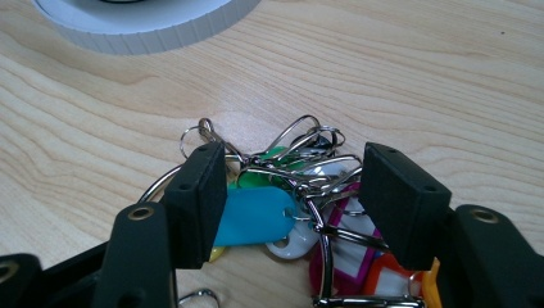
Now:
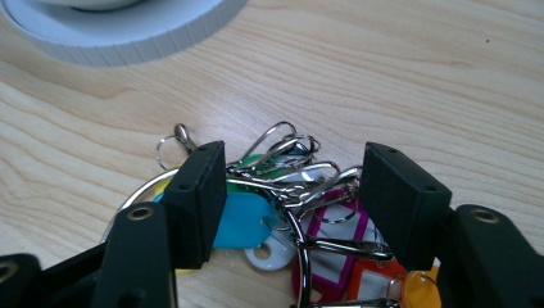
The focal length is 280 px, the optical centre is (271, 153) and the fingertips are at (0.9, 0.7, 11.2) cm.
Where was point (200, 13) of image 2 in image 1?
[221, 4]
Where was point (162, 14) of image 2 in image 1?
[184, 5]
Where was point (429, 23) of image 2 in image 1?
[443, 16]
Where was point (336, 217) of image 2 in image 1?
[357, 210]
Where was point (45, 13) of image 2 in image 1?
[72, 3]
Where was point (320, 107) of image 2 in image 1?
[336, 94]
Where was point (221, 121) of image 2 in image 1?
[241, 106]
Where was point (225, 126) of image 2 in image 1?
[244, 111]
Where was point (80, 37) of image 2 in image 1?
[105, 26]
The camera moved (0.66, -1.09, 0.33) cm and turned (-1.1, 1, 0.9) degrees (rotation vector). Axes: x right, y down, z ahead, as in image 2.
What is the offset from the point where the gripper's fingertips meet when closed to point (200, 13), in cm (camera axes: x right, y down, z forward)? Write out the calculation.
Same point in image 1: (221, 4)
Lens distortion: small
With the camera's turn undone = (221, 4) rotated by (1.1, -1, -0.9) degrees = (213, -3)
Shift in y = -3 - 13 = -16 px
Pixels from centre = -3 - 153 = -156 px
Depth = (focal length · move down - pixels from centre · move ahead) / shift = (280 · (-1.09) - (-156) · 0.33) / (-16) = (-305.2 - (-51.48)) / (-16) = -253.72 / (-16) = 15.9 cm
Right of the camera = (x - centre x) · depth / focal length = (200 - 271) · 15.9 / 280 = -4.0 cm
Down from the camera = (y - centre y) · depth / focal length = (13 - 153) · 15.9 / 280 = -8.0 cm
Offset = (right, down, depth) - fingertips = (-4.0, -8.0, 15.9) - (0.9, 0.7, 11.2) = (-4.9, -8.7, 4.7) cm
Is that point where the fingertips would close? no
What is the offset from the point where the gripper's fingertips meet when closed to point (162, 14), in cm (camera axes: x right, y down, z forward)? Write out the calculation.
Same point in image 1: (184, 5)
Lens distortion: small
With the camera's turn undone = (184, 5) rotated by (1.1, -1, -0.9) degrees = (175, -1)
Shift in y = -1 - 14 = -15 px
Pixels from centre = -1 - 153 = -154 px
Depth = (focal length · move down - pixels from centre · move ahead) / shift = (280 · (-1.09) - (-154) · 0.33) / (-15) = (-305.2 - (-50.82)) / (-15) = -254.38 / (-15) = 17.0 cm
Right of the camera ≈ -6.7 cm
Down from the camera ≈ -8.6 cm
Offset = (right, down, depth) - fingertips = (-6.7, -8.6, 17.0) - (0.9, 0.7, 11.2) = (-7.6, -9.3, 5.8) cm
Is that point where the fingertips would close? no
